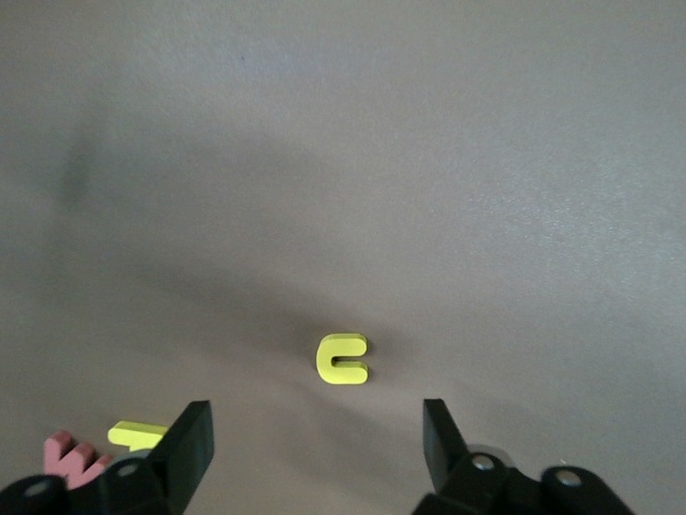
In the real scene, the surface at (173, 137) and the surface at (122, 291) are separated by 3.2 inches, point to point.
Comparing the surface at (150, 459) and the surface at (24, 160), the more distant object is the surface at (24, 160).
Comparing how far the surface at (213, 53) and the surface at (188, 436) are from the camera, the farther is the surface at (213, 53).
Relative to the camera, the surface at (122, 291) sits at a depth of 8.2 inches.
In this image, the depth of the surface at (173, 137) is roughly 7.7 inches.
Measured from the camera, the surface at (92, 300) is 8.3 inches away.
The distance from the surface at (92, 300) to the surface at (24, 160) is 3.0 inches.
